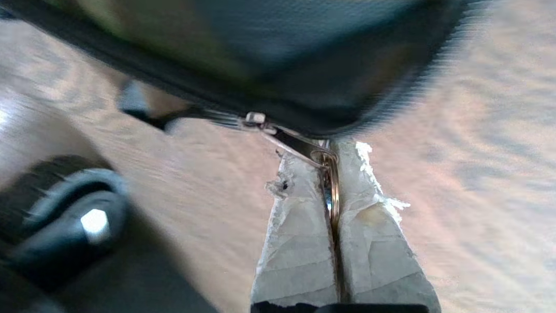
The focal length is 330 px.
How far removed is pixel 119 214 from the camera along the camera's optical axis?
1.550 feet

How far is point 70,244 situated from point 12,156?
307 millimetres

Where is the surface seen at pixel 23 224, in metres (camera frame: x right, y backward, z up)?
(-0.268, -0.361, -0.072)

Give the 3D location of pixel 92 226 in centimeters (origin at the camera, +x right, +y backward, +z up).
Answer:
(-22.9, -42.1, -8.7)

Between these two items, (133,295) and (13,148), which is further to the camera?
(13,148)

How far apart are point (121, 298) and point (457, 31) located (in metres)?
0.411

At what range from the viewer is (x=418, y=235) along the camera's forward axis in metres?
0.304

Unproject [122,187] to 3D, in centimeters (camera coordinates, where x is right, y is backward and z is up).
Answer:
(-21.7, -47.5, -4.4)

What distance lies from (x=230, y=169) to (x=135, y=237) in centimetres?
19.6

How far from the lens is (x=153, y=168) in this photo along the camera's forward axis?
0.432 m

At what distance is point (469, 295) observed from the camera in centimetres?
30.9

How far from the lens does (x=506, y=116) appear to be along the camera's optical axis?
0.228 meters

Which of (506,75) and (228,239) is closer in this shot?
(506,75)

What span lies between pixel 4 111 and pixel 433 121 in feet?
1.982

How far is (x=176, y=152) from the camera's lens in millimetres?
398

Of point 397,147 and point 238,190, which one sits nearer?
point 397,147

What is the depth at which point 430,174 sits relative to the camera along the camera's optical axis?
0.892 feet

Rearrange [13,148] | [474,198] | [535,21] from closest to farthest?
[535,21]
[474,198]
[13,148]

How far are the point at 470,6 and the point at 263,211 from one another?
273mm

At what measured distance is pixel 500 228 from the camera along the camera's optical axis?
265 millimetres

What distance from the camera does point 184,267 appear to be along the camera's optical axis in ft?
1.702

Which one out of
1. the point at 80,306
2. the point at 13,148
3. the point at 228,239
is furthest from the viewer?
the point at 13,148

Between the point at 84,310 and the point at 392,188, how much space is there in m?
0.321
